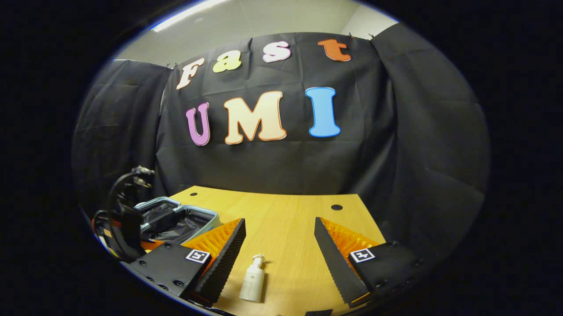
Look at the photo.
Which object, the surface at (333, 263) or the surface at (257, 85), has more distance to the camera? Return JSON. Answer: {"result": "surface at (257, 85)"}
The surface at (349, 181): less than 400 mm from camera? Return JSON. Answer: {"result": false}
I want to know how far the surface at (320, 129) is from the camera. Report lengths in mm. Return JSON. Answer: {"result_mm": 698}
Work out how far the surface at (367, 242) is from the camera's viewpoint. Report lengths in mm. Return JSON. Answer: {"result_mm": 80}
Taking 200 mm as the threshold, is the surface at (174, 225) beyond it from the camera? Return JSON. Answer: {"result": true}
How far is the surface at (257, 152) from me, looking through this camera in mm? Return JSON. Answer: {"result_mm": 787}
